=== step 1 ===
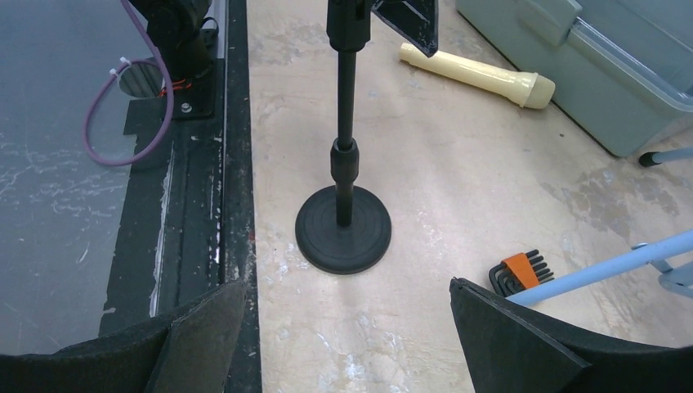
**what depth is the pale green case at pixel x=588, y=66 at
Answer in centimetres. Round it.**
45

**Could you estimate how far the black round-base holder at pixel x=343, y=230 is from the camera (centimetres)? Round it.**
39

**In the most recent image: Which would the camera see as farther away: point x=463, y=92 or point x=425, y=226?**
point x=463, y=92

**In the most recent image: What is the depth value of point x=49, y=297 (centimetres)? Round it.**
35

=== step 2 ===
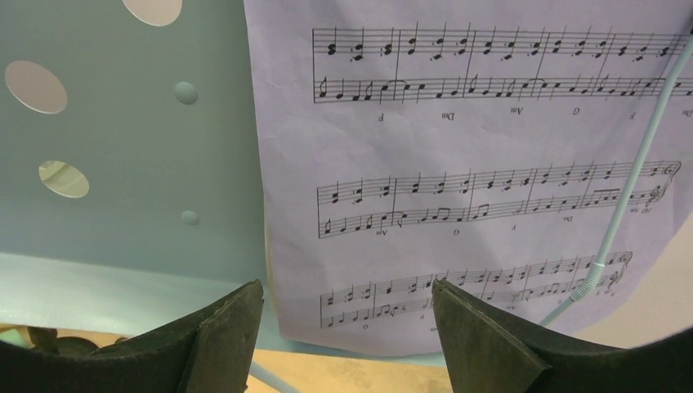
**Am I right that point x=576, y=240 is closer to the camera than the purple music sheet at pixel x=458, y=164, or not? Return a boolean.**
false

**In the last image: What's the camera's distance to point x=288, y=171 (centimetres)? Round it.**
12

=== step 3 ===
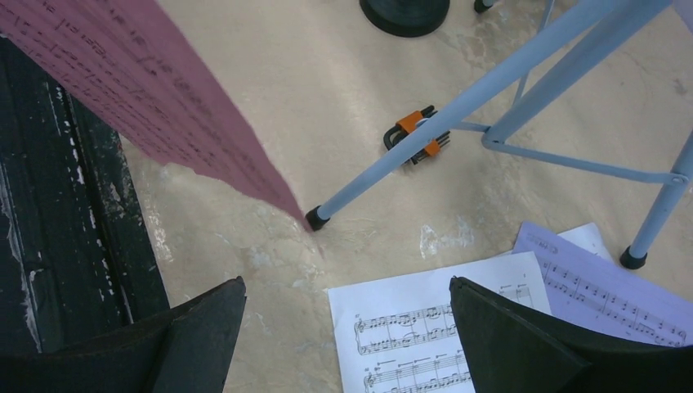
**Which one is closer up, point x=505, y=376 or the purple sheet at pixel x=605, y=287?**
point x=505, y=376

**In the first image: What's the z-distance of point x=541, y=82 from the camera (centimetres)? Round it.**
49

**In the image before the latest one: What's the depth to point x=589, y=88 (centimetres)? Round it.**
13

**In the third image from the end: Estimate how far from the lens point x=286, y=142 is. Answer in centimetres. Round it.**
48

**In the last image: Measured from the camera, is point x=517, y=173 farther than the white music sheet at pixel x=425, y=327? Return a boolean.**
true

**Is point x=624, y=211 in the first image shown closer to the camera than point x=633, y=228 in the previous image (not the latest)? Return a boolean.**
false

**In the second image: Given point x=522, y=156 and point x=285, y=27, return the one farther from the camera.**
point x=522, y=156

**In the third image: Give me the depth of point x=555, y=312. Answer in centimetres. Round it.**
34

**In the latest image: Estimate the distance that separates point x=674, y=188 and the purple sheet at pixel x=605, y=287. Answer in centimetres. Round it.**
14

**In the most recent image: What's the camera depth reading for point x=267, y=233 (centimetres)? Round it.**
34

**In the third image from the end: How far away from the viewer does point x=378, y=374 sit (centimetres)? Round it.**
33

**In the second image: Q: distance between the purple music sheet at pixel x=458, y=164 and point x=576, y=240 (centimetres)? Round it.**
8

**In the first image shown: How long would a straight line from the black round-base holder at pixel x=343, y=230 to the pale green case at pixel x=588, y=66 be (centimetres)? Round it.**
38

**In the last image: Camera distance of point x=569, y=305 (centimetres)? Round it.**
35

